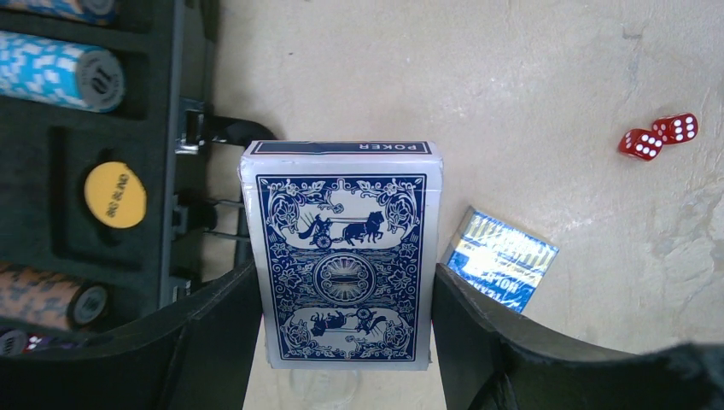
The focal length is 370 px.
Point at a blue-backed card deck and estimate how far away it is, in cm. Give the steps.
Position in the image: (342, 196)
Edges: (254, 255), (435, 255)
Apparent size = 435 - 254 = 181 px
Real size ≈ 6.4 cm
Depth = focal length * real size / apparent size = 370 * 6.4 / 181 = 13.1 cm
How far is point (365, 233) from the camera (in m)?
0.126
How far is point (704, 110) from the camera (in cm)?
24.8
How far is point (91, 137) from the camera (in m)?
0.245
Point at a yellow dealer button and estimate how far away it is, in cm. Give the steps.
Position in the image: (113, 190)
Edges: (96, 168), (134, 224)
Apparent size = sqrt((134 - 96)^2 + (224 - 168)^2) = 68 px
Real size ≈ 4.7 cm
Depth = focal length * real size / apparent size = 370 * 4.7 / 68 = 25.6 cm
